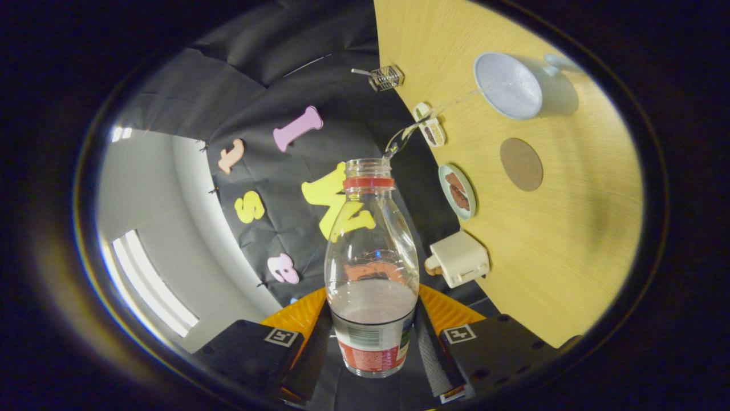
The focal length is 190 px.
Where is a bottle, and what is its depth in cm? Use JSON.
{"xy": [371, 257], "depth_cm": 9.7}
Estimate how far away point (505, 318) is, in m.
0.06
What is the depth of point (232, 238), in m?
1.15
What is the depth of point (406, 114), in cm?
68.2
